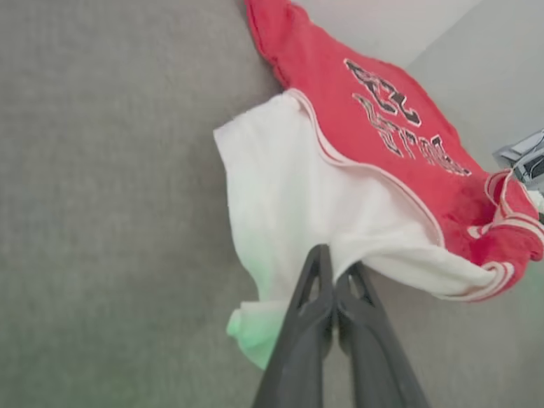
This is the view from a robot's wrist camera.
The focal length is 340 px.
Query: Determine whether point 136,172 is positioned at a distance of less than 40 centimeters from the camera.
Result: Yes.
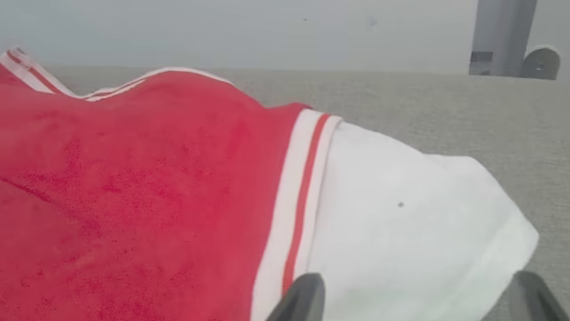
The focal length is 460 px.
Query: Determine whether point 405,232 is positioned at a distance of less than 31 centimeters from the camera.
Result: Yes.
